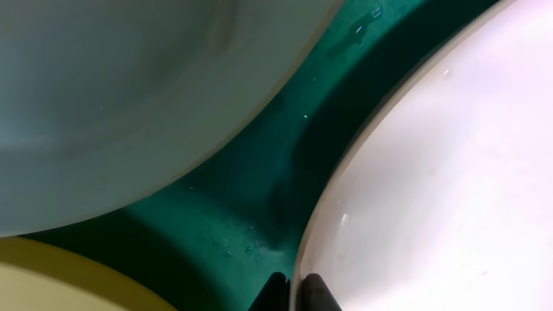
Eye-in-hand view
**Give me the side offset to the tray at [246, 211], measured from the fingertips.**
1.4 cm left

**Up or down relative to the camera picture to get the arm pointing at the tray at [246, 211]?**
up

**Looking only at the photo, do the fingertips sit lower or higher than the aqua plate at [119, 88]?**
lower

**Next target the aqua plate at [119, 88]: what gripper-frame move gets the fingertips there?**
4.1 cm left, 5.8 cm up, 0.6 cm forward

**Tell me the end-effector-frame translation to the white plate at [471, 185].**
5.8 cm right, 2.4 cm up, 2.0 cm forward

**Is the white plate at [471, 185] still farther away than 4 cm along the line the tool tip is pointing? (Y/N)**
N

